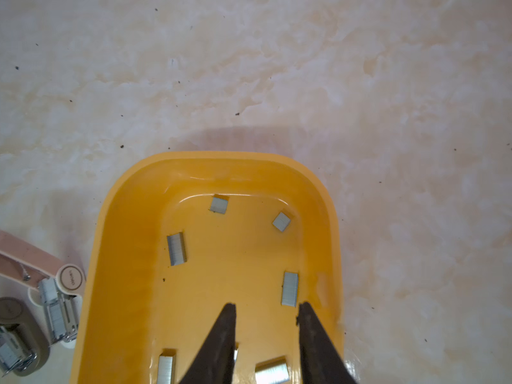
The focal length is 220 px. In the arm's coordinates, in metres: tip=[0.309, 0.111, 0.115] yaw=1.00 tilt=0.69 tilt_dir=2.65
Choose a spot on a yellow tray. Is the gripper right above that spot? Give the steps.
Yellow tray: at (153, 306)
Where the gripper would land: (270, 278)
Offset right in the picture ≈ -0.106 m
Offset up in the picture ≈ -0.022 m
Picture right, in the arm's axes = (cos(yaw), sin(yaw)) = (cos(1.00), sin(1.00)) = (0.540, 0.841)
Picture up, in the arm's axes = (-sin(yaw), cos(yaw)) = (-0.841, 0.540)
Move = offset right × picture right + offset up × picture up = -0.106 × (0.540, 0.841) + (-0.022) × (-0.841, 0.540) = (-0.039, -0.101) m
Goal = tip + move = (0.309, 0.111) + (-0.039, -0.101) = (0.270, 0.010) m
Distance to move = √((-0.039)² + (-0.101)²) = 0.108 m
Lined up (within 0.02 m)? 0.108 ≥ 0.02, so no
